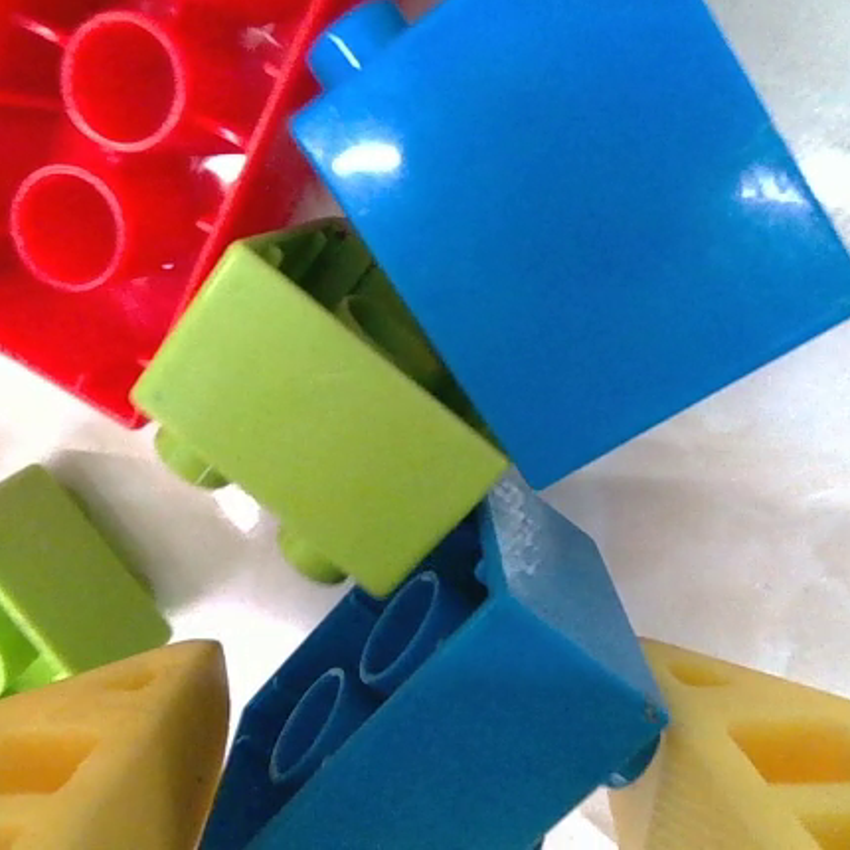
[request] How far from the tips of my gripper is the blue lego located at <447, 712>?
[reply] 2.8 cm
